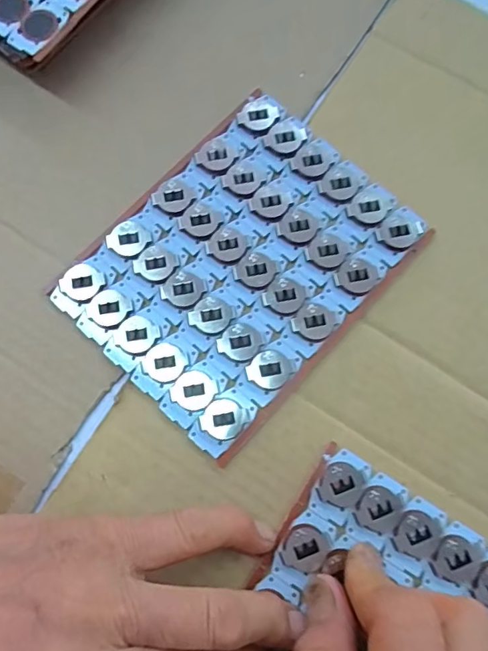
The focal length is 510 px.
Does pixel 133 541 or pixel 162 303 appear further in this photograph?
pixel 162 303

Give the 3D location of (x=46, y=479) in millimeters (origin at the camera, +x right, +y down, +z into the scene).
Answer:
(-87, 68, 220)

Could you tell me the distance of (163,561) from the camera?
0.597ft

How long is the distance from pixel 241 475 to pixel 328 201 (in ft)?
0.45

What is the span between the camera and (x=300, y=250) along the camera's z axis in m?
0.24

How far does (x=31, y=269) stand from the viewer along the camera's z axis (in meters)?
0.24

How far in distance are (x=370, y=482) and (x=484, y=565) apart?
54 millimetres

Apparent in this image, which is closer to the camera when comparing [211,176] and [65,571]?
[65,571]

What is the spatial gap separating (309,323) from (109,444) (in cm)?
10.5

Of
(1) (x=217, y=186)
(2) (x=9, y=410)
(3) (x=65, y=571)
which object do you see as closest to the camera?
(3) (x=65, y=571)

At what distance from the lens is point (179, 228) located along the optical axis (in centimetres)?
24.5

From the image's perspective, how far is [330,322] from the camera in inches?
9.23

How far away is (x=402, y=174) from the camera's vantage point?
26.1 centimetres

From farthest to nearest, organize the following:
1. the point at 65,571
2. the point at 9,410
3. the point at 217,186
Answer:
the point at 217,186 → the point at 9,410 → the point at 65,571

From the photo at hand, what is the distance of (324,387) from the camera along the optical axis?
233 millimetres

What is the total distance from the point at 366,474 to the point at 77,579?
125 millimetres

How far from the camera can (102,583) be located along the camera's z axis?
0.16 m

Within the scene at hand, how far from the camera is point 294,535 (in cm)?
21.4

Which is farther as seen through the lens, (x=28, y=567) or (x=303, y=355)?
(x=303, y=355)

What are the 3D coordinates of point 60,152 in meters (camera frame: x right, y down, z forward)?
(-0.093, -0.088, 0.254)

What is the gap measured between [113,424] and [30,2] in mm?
204

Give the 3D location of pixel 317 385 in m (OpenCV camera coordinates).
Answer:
(0.033, 0.027, 0.233)

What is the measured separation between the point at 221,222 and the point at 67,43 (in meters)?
0.12
